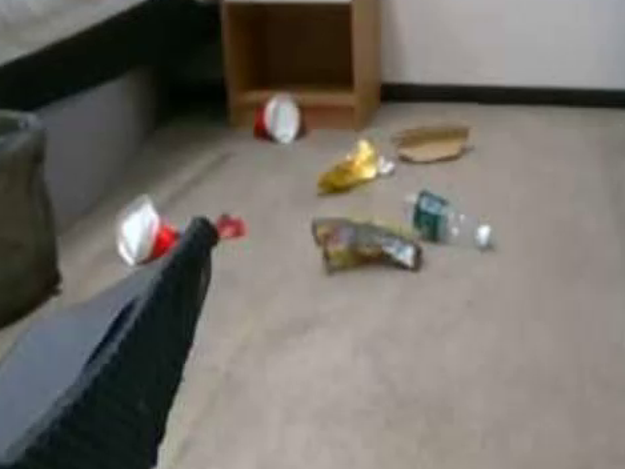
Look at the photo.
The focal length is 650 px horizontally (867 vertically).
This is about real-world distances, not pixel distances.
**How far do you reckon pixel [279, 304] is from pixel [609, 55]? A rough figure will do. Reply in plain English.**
In the real scene, pixel [279, 304] and pixel [609, 55] are separated by 128 cm, point to point.

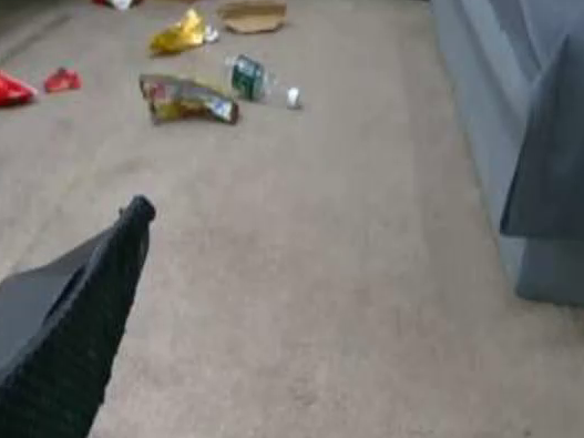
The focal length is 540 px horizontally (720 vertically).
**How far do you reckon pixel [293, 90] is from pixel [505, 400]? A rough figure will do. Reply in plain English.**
In the real scene, pixel [293, 90] and pixel [505, 400] are separated by 71 cm, point to point.

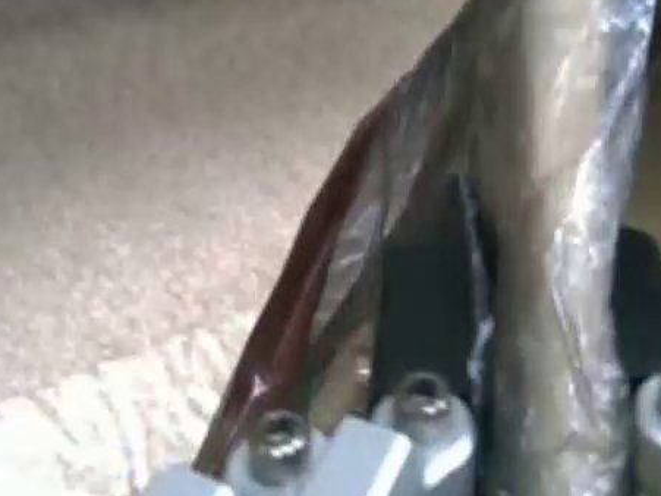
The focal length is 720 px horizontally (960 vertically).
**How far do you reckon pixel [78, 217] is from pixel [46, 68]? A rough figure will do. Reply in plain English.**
In the real scene, pixel [78, 217] and pixel [46, 68] are separated by 5 cm, point to point.

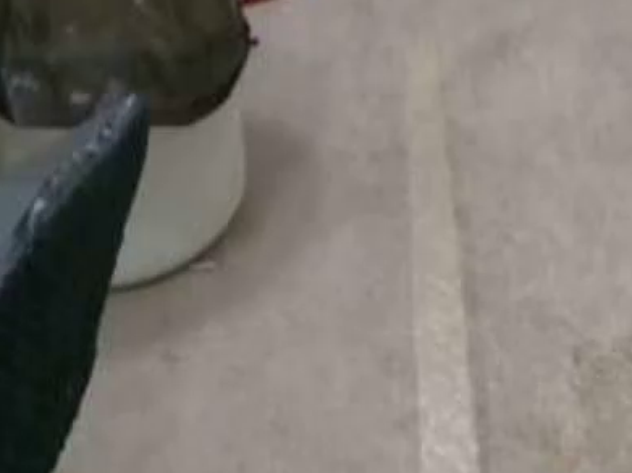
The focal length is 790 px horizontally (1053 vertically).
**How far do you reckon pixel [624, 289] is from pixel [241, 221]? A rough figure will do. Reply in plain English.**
In the real scene, pixel [624, 289] and pixel [241, 221] are separated by 33 cm, point to point.

